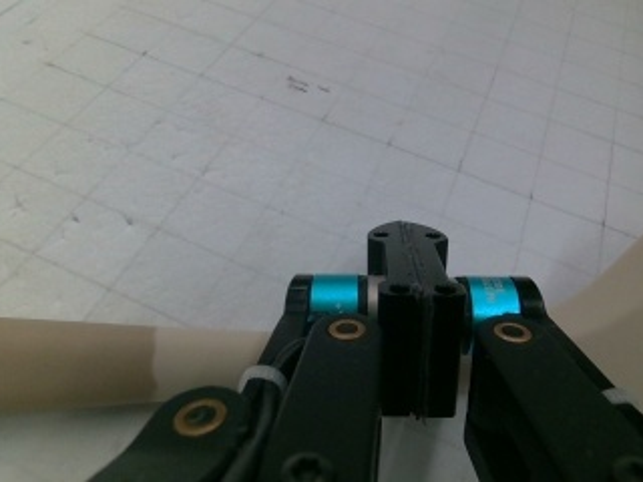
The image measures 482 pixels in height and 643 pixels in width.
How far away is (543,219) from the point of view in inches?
5.08

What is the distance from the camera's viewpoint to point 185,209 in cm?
12.8

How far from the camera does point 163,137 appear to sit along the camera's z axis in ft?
0.46

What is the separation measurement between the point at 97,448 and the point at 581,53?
0.702ft

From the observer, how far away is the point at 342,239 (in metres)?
0.12

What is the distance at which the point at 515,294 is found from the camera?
0.255 ft

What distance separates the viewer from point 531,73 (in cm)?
16.5

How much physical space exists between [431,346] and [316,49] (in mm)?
132

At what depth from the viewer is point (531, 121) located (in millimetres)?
151

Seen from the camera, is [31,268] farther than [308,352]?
Yes

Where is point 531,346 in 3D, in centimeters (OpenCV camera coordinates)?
(3.2, 1.6, 6.4)

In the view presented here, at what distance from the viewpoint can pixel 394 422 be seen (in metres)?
0.10

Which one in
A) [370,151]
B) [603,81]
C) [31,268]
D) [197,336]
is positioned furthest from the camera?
[603,81]

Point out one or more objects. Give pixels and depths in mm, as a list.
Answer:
- spatula (47,362): 98 mm

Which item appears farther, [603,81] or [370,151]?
[603,81]

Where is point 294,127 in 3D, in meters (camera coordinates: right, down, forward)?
(-0.009, -0.037, 0.146)

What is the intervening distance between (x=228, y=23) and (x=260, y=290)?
11.5cm
